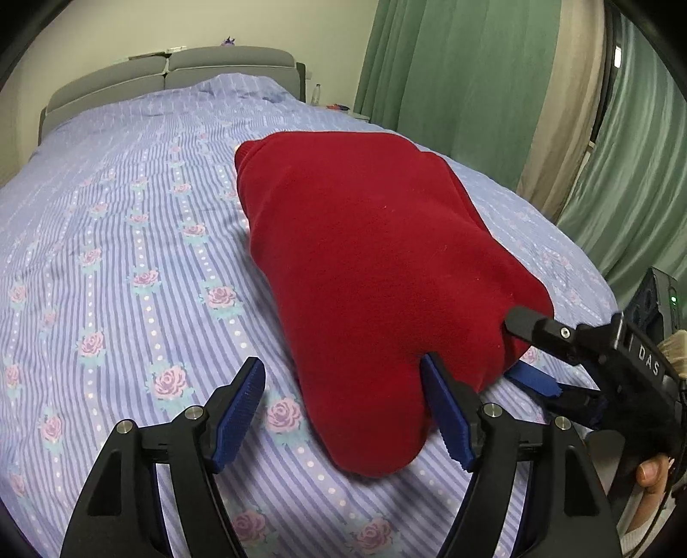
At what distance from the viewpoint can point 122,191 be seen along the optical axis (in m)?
0.231

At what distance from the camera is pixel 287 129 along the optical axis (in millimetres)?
496

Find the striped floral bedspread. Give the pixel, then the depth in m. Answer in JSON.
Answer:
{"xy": [129, 266], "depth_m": 0.164}

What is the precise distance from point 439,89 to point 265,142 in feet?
5.493

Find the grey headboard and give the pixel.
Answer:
(172, 77)

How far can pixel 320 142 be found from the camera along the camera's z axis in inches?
5.79

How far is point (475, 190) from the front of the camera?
47.2 centimetres

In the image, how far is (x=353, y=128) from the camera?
25.85 inches

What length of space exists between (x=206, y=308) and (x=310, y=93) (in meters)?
2.234

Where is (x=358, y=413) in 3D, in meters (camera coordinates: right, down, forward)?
(0.008, 0.051, 0.103)

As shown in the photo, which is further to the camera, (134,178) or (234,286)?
(134,178)

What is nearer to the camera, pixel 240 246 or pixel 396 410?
pixel 396 410

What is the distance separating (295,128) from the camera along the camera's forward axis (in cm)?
52.4

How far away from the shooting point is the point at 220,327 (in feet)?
0.510

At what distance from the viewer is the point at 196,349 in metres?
0.140

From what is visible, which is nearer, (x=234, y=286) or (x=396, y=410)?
(x=396, y=410)

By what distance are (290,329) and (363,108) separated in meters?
2.287

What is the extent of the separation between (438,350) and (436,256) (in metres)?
0.043

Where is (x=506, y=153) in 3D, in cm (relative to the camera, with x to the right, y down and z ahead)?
(88.0, -72.7, 106.1)
